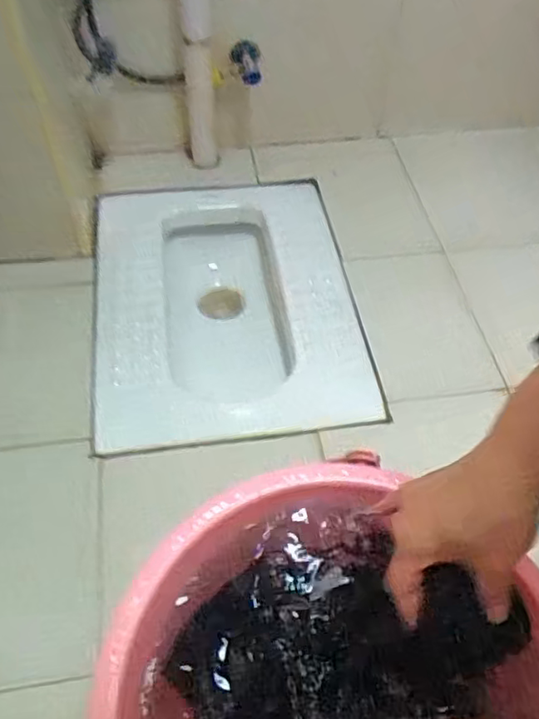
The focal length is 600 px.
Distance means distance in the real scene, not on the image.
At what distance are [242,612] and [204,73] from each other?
3.243 feet

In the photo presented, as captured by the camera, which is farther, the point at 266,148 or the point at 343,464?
the point at 266,148

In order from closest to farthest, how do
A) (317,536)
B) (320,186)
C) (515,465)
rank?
(515,465) → (317,536) → (320,186)

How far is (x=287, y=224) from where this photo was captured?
1.22 m

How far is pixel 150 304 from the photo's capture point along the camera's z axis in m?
0.97

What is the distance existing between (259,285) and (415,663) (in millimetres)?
916

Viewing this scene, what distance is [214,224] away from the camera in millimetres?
1183

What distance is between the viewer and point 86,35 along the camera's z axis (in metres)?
1.08

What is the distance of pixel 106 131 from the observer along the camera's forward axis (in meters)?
1.15

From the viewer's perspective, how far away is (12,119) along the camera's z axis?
1.04m

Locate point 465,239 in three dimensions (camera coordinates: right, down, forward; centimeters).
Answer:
(44.4, -27.2, 135.1)

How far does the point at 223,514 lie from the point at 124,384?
50.4cm

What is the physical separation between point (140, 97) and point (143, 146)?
0.398 ft

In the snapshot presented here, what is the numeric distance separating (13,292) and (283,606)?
0.76 meters

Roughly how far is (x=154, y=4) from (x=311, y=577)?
39.07 inches

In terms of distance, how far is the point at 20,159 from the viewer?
1115 mm

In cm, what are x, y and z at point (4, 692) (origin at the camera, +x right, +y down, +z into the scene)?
(-28.3, 35.6, 63.8)

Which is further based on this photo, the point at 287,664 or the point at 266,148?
the point at 266,148

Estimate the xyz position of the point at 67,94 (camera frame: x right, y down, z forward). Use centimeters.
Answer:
(-34.3, -45.1, 102.9)

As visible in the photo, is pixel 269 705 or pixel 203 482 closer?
pixel 269 705

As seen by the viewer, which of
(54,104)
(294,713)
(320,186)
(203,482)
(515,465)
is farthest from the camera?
(320,186)

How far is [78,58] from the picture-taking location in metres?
1.00

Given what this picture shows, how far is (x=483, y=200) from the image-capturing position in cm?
133.8
